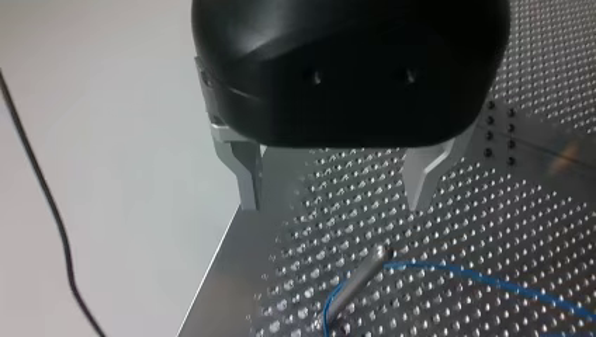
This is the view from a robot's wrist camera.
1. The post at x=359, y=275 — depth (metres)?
about 0.282 meters
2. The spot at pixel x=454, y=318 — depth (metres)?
about 0.408 meters
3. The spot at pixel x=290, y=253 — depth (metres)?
about 0.411 meters
